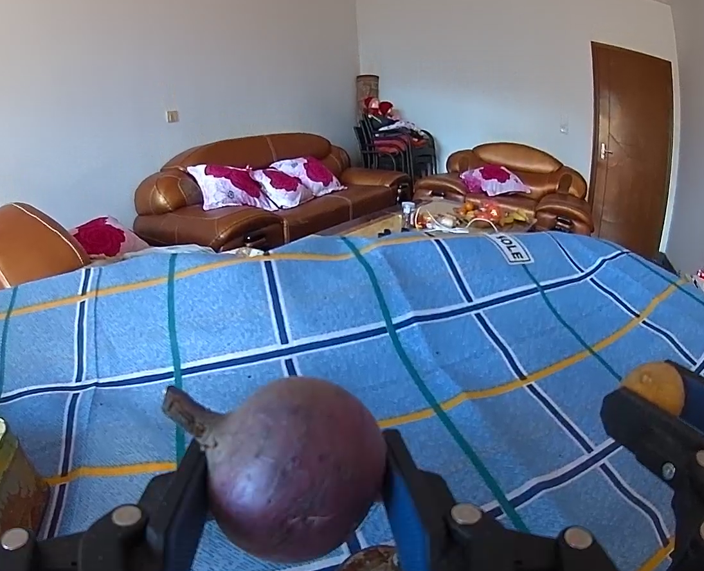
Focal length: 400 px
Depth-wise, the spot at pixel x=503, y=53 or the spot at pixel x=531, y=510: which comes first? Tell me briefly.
The spot at pixel x=531, y=510.
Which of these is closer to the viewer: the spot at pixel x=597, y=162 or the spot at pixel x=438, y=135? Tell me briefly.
It looks like the spot at pixel x=597, y=162 is nearer.
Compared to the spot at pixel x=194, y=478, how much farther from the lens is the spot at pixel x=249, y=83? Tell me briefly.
Roughly 2.84 m farther from the camera.
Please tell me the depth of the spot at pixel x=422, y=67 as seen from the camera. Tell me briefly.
Roughly 3.77 m from the viewpoint.
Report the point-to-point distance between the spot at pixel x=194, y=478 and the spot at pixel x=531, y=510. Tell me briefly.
About 0.16 m.
